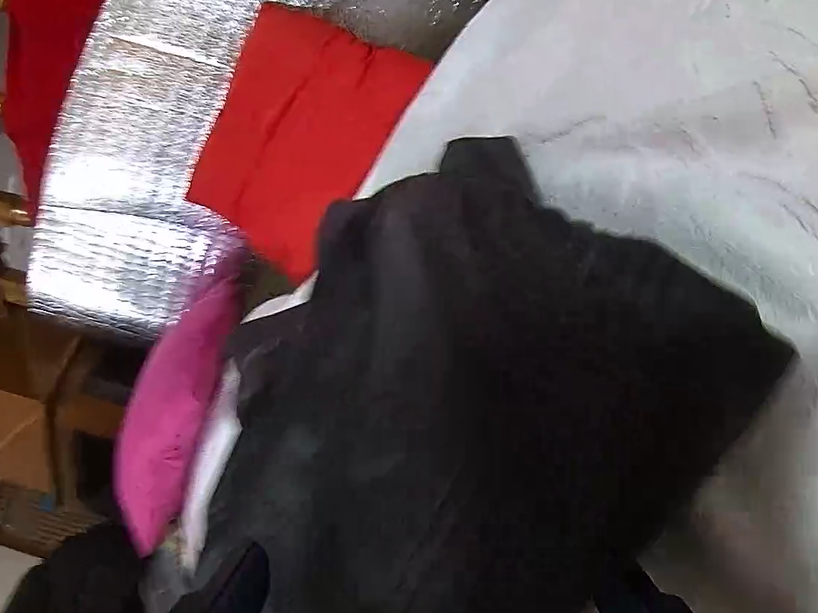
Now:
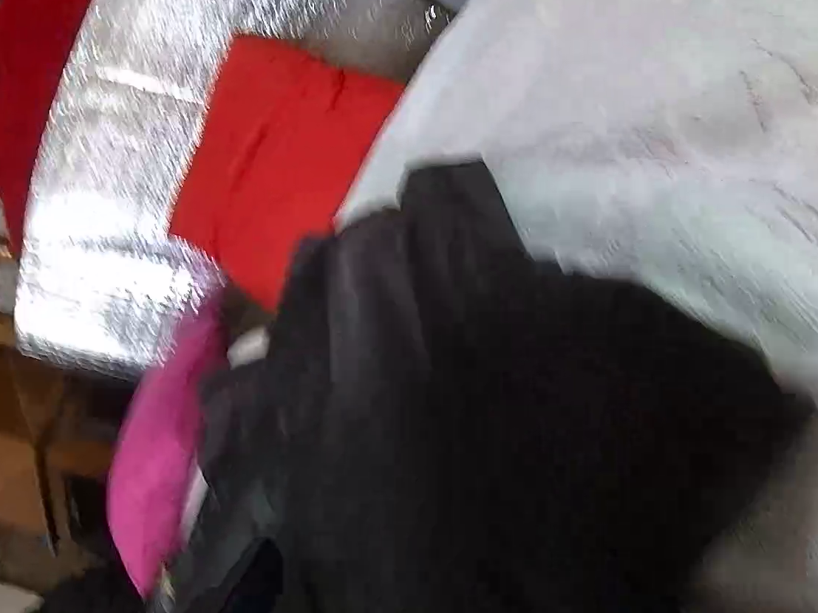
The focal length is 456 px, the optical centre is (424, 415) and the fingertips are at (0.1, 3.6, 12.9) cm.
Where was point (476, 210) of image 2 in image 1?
[512, 181]
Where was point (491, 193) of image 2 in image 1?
[521, 170]
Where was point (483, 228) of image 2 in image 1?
[525, 194]
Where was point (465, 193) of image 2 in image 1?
[498, 167]
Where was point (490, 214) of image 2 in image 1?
[524, 186]
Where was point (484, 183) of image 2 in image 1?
[514, 160]
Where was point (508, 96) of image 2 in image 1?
[534, 84]
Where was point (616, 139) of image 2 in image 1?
[639, 131]
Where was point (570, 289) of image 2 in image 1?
[601, 247]
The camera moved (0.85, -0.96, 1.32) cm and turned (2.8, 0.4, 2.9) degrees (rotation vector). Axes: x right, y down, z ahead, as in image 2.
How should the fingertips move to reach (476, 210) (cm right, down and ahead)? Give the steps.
Same point in image 1: (512, 181)
Lens distortion: too large to triangulate
Depth ~ 18.9 cm
Right of the camera ~ 2.4 cm
Down from the camera ~ -9.2 cm
Offset = (right, down, depth) - fingertips = (2.4, -9.2, 18.9) - (0.1, 3.6, 12.9) = (2.3, -12.8, 6.0) cm
Between the fingers? no
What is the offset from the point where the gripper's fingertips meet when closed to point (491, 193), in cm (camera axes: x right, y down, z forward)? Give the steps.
Same point in image 1: (521, 170)
Lens distortion: too large to triangulate
Depth ~ 19.4 cm
Right of the camera ~ 3.2 cm
Down from the camera ~ -10.4 cm
Offset = (right, down, depth) - fingertips = (3.2, -10.4, 19.4) - (0.1, 3.6, 12.9) = (3.1, -14.0, 6.5) cm
Between the fingers? no
